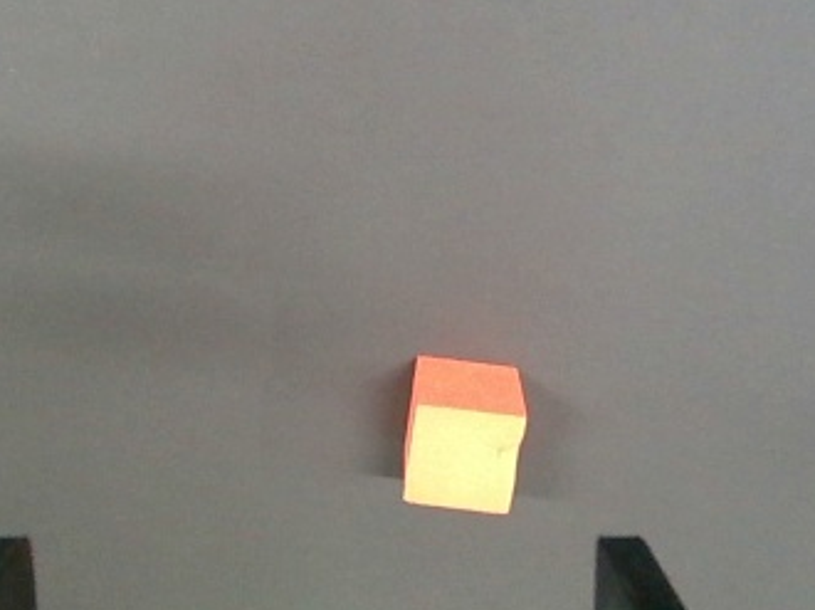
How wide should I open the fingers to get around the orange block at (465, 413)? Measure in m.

0.062 meters

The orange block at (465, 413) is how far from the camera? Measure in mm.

519 millimeters

